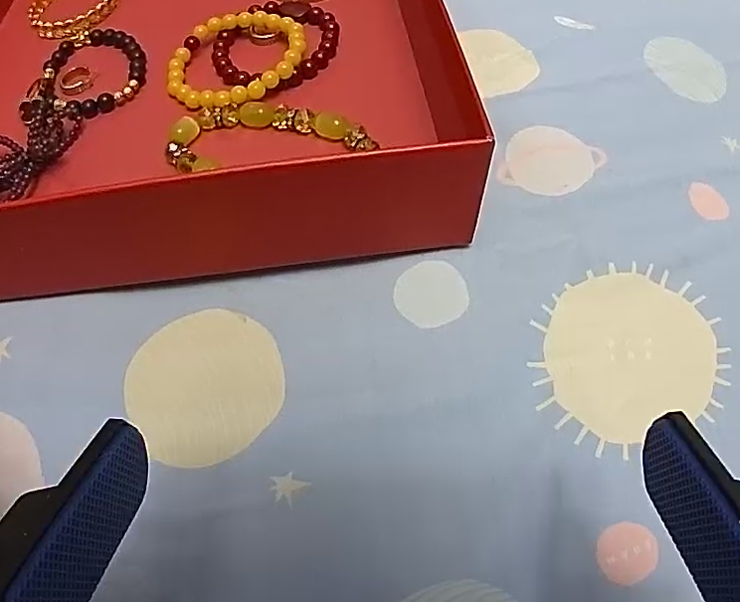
Prompt: How much distance separates the camera from point x=22, y=369?
Response: About 18.6cm from the camera.

Prompt: camera to point x=24, y=370 distance pls
Response: The depth is 18.5cm.

Prompt: Work out whether point x=457, y=283 or point x=98, y=545 is the more distant one.
Response: Point x=457, y=283 is the more distant one.

